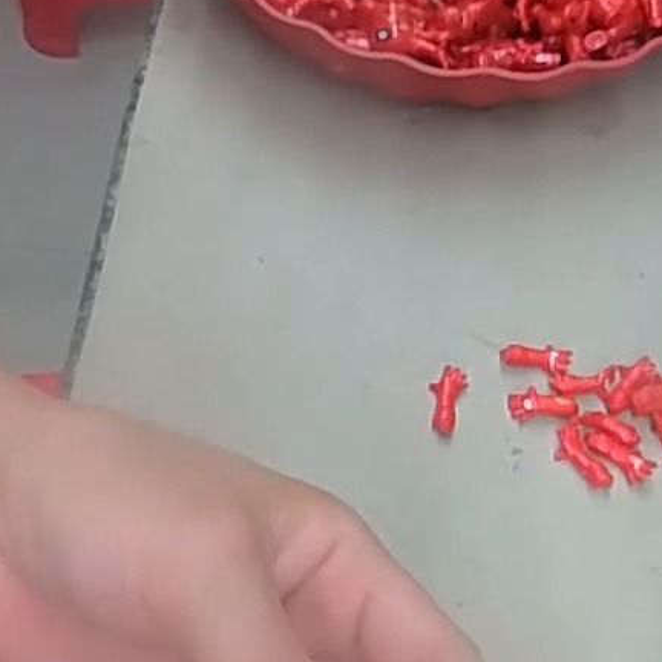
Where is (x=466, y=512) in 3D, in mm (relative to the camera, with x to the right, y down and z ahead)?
(44, 59, 315)

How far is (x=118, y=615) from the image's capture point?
0.18m

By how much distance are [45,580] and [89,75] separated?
1.21 meters

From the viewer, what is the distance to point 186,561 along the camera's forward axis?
0.572 ft

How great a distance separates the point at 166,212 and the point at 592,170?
16.6 centimetres

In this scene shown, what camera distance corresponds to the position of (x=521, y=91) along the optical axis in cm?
34.3

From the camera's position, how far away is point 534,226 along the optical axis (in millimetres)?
358

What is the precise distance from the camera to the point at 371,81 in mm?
355

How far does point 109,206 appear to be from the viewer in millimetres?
356

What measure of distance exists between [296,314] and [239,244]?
0.04 m

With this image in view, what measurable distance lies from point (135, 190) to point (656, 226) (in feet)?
0.65

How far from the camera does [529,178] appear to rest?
0.37 m

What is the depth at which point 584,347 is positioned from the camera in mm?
339

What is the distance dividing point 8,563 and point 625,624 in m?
0.20

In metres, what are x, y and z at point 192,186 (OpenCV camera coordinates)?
(-0.054, -0.056, 0.360)

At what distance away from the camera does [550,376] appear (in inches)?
13.00

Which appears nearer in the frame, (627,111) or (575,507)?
(575,507)

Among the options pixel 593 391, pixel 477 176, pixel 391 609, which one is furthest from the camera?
pixel 477 176

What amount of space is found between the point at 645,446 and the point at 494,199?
106 millimetres

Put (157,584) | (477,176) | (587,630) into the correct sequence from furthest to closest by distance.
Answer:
(477,176) > (587,630) > (157,584)

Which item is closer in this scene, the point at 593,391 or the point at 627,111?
the point at 593,391

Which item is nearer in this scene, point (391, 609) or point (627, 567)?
point (391, 609)

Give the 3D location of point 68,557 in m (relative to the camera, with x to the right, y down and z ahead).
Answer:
(-0.050, 0.043, 0.179)
